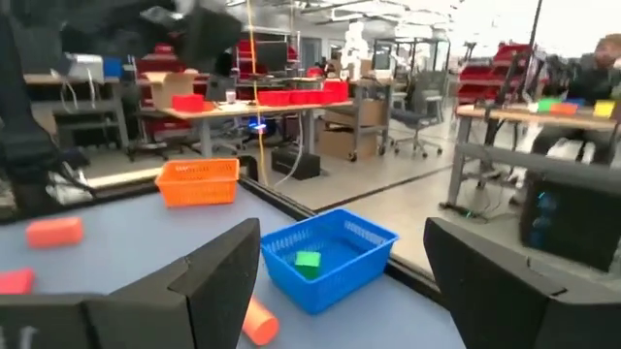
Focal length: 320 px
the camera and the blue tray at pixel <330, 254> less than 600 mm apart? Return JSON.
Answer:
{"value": true}
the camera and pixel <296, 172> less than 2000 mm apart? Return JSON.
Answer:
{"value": false}
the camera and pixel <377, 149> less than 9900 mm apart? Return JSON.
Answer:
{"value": true}
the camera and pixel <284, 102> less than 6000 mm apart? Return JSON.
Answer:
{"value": true}
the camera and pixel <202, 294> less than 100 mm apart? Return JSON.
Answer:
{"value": true}
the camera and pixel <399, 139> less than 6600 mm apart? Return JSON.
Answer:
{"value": true}
